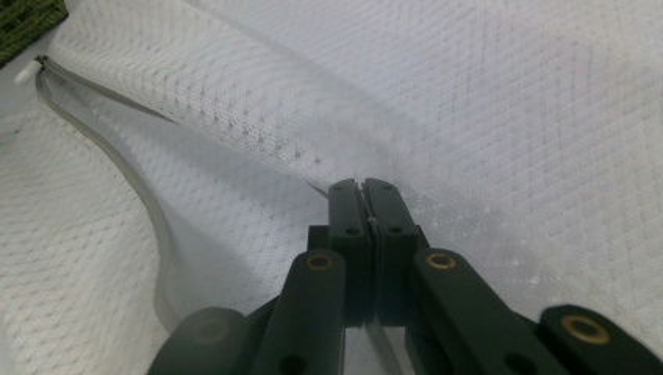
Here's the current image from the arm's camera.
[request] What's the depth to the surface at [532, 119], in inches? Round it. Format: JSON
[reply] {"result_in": 6}
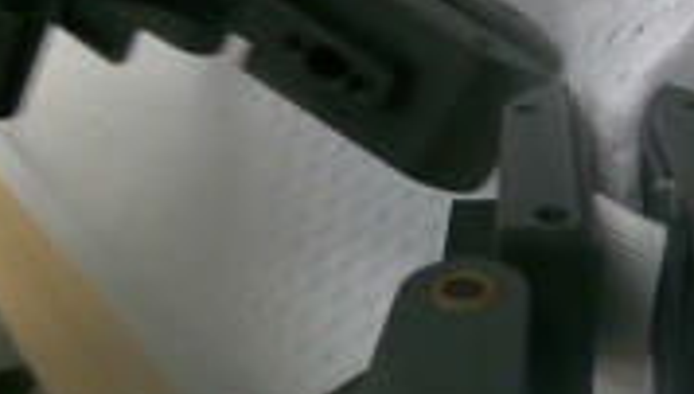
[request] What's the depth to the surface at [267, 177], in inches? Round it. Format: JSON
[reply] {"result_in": 9}
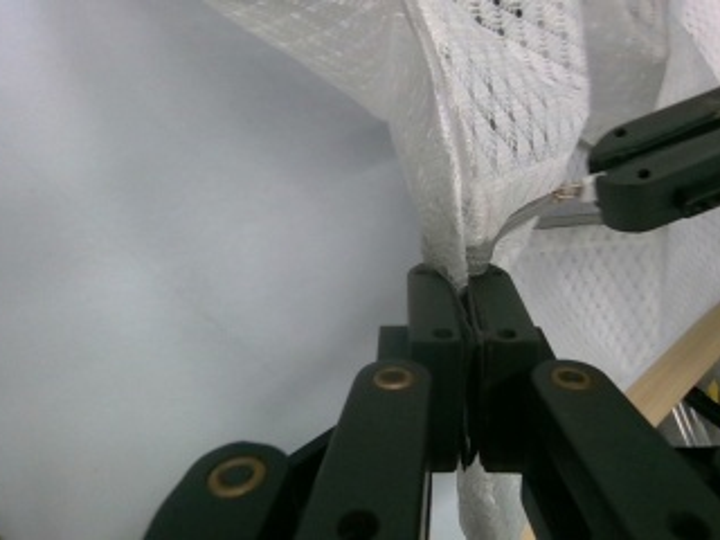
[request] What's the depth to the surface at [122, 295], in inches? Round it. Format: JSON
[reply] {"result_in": 6}
